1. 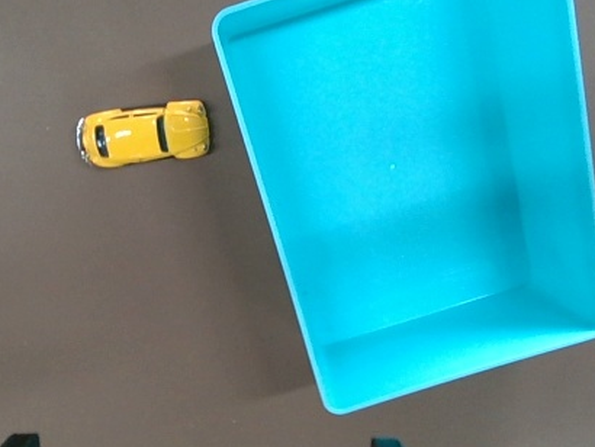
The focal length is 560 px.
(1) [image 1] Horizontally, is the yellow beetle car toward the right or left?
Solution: Left
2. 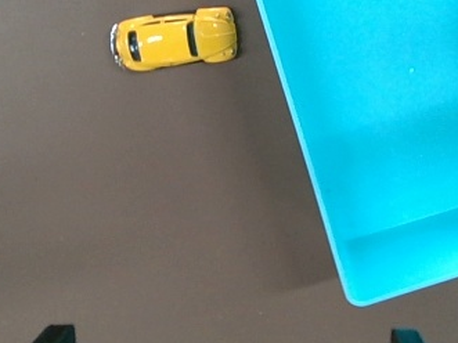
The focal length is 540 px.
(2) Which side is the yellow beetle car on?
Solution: Left
